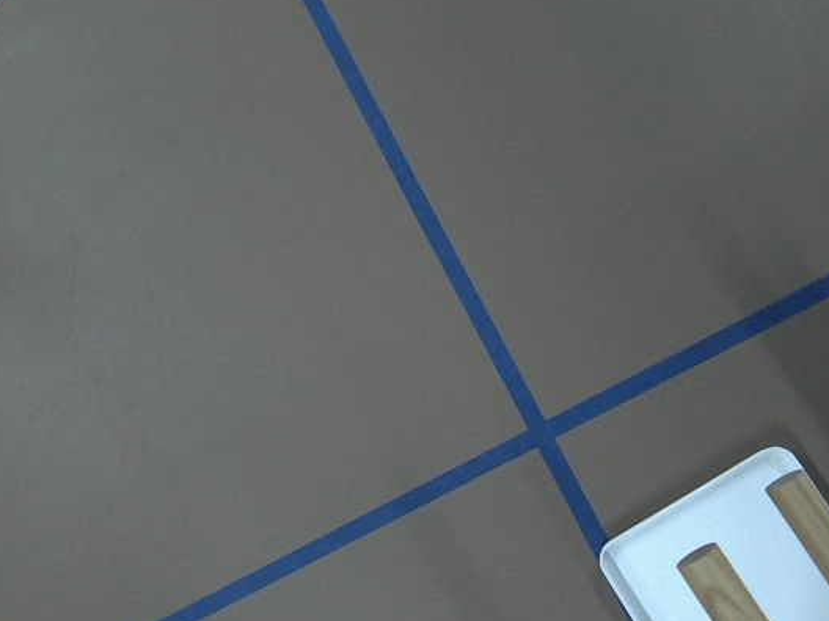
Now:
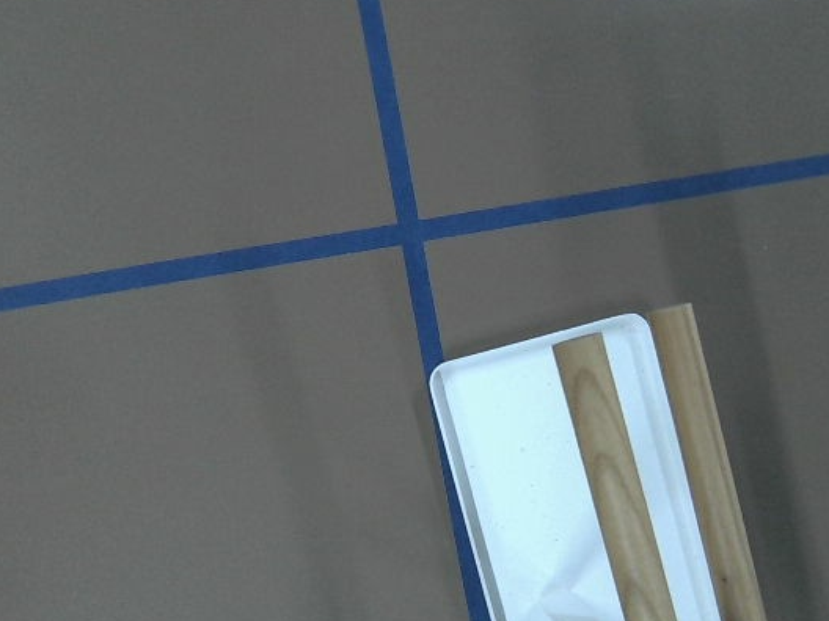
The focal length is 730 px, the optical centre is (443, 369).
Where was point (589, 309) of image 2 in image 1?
[731, 453]
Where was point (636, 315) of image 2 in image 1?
[778, 448]
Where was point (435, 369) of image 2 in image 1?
[602, 550]
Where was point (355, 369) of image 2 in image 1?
[532, 568]
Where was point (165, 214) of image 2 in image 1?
[342, 482]
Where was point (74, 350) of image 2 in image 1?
[305, 614]
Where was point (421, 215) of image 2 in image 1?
[546, 416]
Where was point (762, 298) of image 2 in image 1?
out of view
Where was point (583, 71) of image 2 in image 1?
[648, 242]
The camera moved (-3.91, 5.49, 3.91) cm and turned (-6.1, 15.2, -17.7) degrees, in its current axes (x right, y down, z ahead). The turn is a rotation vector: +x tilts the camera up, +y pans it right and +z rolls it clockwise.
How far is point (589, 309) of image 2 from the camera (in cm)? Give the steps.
In image 1: (731, 453)
Lens distortion: small
Without the rotation = (731, 453) rotated by (6.1, -15.2, 17.7) degrees = (501, 422)
Disparity in y = 422 - 309 = 113 px
Pixels from centre = 422 - 369 = 53 px
Depth = (focal length * move down - pixels from centre * move ahead) / disparity = (730 * 5.49 - 53 * 3.91) / 113 = (4007.7 - 207.23) / 113 = 3800.47 / 113 = 33.6 cm
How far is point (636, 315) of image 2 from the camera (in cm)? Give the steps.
In image 1: (778, 448)
Lens distortion: small
Without the rotation = (778, 448) rotated by (6.1, -15.2, 17.7) degrees = (541, 429)
Disparity in y = 429 - 315 = 114 px
Pixels from centre = 429 - 369 = 60 px
Depth = (focal length * move down - pixels from centre * move ahead) / disparity = (730 * 5.49 - 60 * 3.91) / 114 = (4007.7 - 234.6) / 114 = 3773.1 / 114 = 33.1 cm
